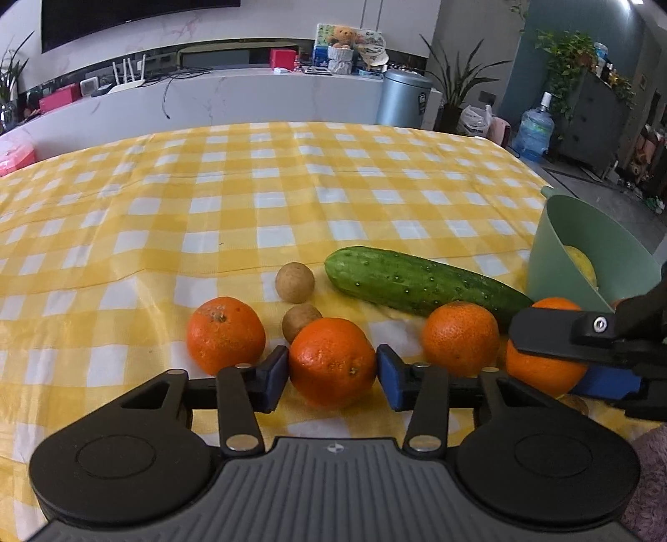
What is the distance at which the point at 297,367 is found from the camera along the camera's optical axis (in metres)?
0.132

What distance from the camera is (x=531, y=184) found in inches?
17.19

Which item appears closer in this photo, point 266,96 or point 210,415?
point 210,415

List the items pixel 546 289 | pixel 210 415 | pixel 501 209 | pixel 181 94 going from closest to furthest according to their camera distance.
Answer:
pixel 210 415 < pixel 546 289 < pixel 501 209 < pixel 181 94

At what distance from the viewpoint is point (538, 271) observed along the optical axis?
0.195 metres

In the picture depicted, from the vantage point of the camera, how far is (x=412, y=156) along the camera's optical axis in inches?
16.20

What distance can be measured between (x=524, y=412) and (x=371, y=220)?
0.778 ft

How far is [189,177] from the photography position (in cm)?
30.4

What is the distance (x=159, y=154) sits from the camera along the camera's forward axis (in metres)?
0.341

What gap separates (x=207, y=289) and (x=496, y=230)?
0.293m

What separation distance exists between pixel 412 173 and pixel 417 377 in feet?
1.060

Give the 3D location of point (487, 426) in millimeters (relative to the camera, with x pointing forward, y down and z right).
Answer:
(62, 35, 36)

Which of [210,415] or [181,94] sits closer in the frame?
[210,415]

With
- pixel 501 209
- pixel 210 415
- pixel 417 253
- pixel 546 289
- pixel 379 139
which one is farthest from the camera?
pixel 379 139

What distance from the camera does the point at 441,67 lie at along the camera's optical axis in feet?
5.226

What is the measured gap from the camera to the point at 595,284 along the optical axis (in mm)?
190

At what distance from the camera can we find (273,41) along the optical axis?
136.4cm

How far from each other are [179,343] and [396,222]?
214 millimetres

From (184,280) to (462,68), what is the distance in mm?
2172

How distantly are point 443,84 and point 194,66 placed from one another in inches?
60.63

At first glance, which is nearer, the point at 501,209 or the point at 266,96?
the point at 501,209

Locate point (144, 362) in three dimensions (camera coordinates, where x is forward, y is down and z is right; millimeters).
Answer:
(154, 50, -113)

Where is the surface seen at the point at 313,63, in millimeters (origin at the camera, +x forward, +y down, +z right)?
(1465, -1214, -124)
